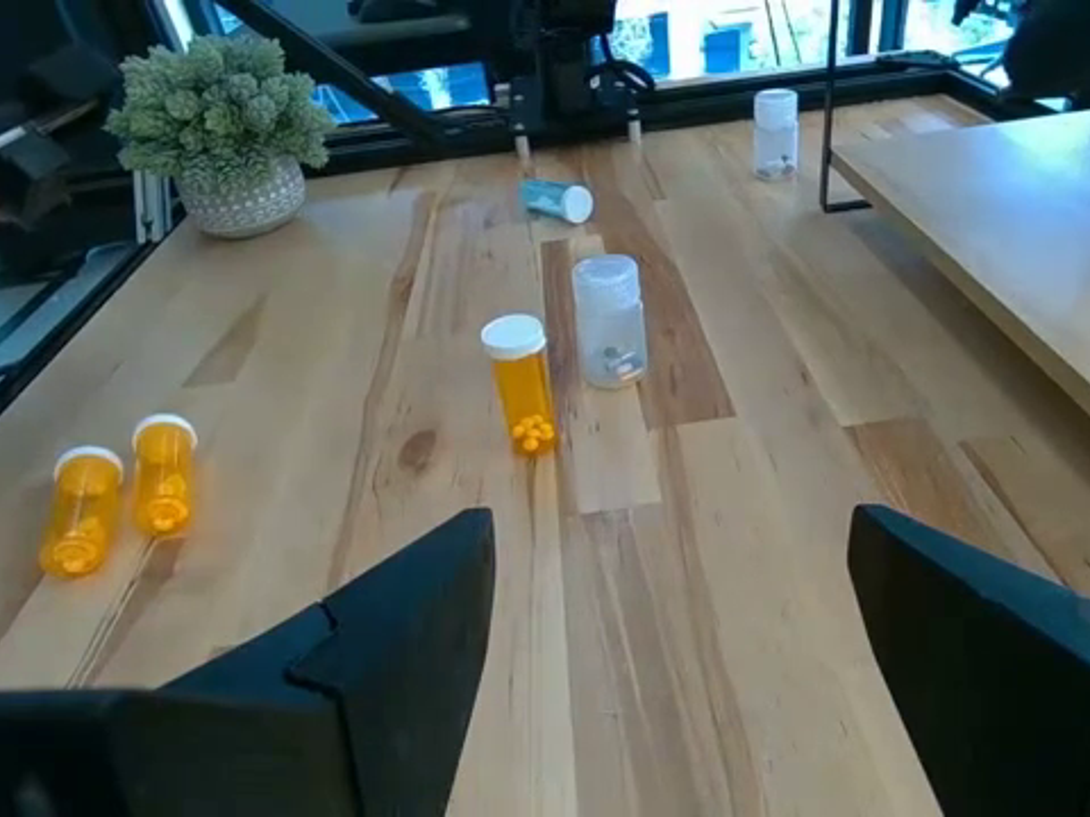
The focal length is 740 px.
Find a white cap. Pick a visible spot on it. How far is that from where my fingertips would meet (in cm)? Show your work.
Where the fingertips would meet: at (685, 535), depth ≈ 10.9 cm
White cap: at (512, 337), depth ≈ 31.1 cm
Forward = object depth - fingertip depth = 31.1 - 10.9 = 20.2 cm
Right of the fingertips ≈ -5.4 cm
Down from the fingertips ≈ -4.9 cm
Straight-line distance = √(forward² + right² + down²) = √(20.2² + (-5.4)² + (-4.9)²) = 21.5 cm
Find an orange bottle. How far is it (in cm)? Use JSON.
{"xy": [82, 525], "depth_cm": 31.4}
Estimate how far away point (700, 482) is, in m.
0.319
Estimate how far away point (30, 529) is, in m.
0.334
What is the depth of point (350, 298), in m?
0.490
